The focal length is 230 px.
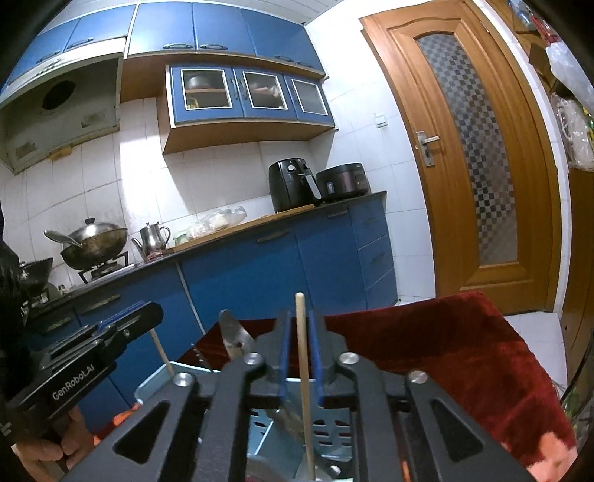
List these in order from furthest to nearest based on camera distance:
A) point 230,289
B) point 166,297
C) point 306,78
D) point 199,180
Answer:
point 306,78
point 199,180
point 230,289
point 166,297

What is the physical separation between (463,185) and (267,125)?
1.082 metres

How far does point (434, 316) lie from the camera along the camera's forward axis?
309 millimetres

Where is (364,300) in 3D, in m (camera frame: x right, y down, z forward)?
(0.378, 0.246, 1.237)

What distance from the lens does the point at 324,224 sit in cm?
102.8

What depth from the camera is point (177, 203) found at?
41.73 inches

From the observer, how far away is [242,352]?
0.460 ft

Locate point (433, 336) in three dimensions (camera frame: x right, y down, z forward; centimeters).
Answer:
(19.2, 11.2, 26.8)

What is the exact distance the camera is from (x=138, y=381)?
1.690 feet

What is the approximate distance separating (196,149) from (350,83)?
108.4 cm

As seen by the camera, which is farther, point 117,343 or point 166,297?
point 166,297

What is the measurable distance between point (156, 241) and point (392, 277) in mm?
1427

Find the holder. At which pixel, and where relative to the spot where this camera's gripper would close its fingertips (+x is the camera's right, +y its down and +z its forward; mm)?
(327, 430), offset (23, 105, 16)

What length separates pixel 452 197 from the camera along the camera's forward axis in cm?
89.7

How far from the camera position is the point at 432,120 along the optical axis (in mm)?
809

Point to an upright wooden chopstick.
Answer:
(303, 367)

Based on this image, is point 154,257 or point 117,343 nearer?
point 117,343

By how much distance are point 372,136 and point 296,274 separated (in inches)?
40.13

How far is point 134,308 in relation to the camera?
144 mm

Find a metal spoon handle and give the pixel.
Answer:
[232, 336]
